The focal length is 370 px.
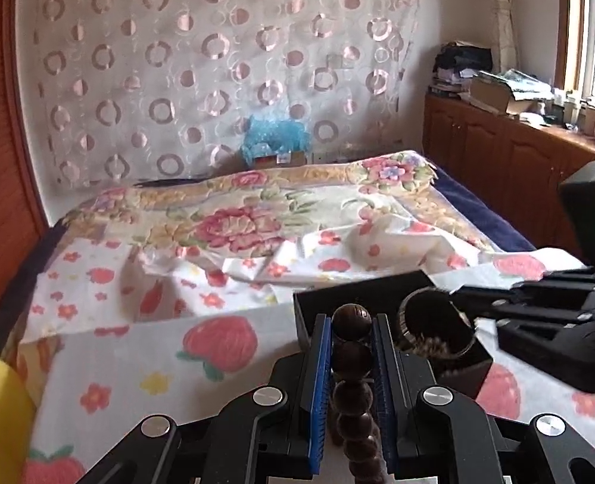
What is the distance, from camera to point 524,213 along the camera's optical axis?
4.813 feet

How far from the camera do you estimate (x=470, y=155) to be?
1.80 m

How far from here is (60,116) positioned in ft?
5.52

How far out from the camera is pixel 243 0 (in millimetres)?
1637

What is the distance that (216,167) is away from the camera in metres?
2.07

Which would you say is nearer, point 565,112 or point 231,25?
point 565,112

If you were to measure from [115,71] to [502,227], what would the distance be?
6.477 ft

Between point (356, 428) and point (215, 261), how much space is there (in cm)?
82.6

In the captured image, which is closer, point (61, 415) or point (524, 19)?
point (61, 415)

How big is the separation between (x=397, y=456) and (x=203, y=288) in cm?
77.9

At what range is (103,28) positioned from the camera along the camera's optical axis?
1520 mm

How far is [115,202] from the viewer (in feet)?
4.03

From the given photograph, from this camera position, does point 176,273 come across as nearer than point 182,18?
Yes

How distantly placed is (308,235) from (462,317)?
77.2 centimetres

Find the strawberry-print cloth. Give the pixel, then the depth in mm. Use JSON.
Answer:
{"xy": [199, 380], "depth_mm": 307}

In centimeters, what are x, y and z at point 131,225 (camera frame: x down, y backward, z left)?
(-5.1, -112.7, 55.1)

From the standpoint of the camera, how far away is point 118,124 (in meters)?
1.80

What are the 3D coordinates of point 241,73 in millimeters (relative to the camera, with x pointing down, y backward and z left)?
(-913, -1851, 331)
